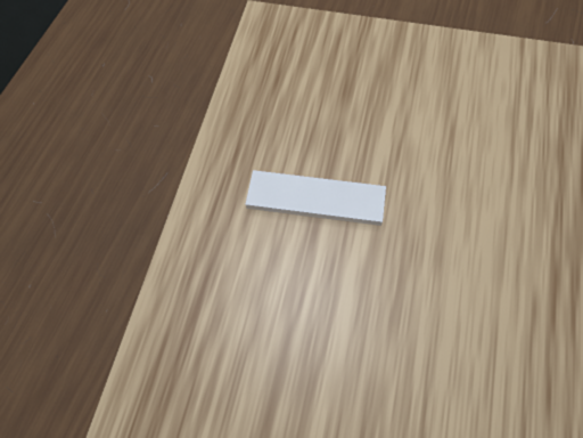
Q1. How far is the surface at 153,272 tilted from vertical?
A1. 89 degrees.

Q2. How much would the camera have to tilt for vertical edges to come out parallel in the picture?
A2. 64 degrees.

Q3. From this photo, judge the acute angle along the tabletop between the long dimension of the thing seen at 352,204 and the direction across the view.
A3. 9 degrees.

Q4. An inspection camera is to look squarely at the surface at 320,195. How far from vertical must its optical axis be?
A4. 0 degrees.

